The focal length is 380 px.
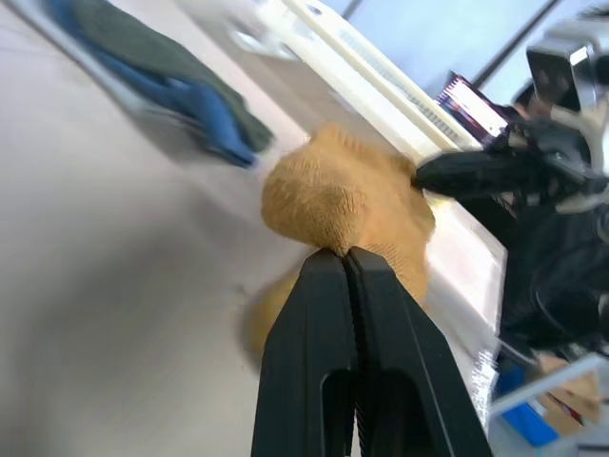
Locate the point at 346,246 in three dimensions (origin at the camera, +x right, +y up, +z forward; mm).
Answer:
(10, -4, 95)

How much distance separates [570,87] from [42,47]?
1.168 feet

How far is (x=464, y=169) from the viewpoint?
0.24m

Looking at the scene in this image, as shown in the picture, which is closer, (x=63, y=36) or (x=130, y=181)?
(x=130, y=181)

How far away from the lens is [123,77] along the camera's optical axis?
29.1cm

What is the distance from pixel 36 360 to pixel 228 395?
0.08 meters

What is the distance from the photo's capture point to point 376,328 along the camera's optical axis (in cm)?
6.6

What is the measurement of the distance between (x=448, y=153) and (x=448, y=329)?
0.562ft

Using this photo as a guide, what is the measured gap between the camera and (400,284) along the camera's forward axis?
7.6cm

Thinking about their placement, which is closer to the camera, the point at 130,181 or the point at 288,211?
the point at 288,211

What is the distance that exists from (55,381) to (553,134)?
28.6 centimetres

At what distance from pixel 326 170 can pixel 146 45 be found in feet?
0.91

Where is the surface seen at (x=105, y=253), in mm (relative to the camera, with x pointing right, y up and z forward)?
(-101, -11, 185)

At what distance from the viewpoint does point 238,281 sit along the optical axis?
0.741ft

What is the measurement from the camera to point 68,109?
0.24 m

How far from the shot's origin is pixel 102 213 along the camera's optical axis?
20.1 centimetres

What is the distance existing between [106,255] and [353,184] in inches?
5.43

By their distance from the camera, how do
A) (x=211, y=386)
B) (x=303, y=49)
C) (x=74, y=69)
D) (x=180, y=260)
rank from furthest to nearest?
(x=303, y=49), (x=74, y=69), (x=180, y=260), (x=211, y=386)

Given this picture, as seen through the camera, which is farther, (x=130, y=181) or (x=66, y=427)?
(x=130, y=181)

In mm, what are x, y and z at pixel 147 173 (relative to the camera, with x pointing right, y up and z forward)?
(-105, 37, 244)

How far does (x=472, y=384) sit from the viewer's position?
11.97 inches

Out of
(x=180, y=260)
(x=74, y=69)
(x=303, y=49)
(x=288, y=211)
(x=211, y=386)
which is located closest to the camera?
(x=288, y=211)

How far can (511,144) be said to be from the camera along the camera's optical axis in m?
0.24
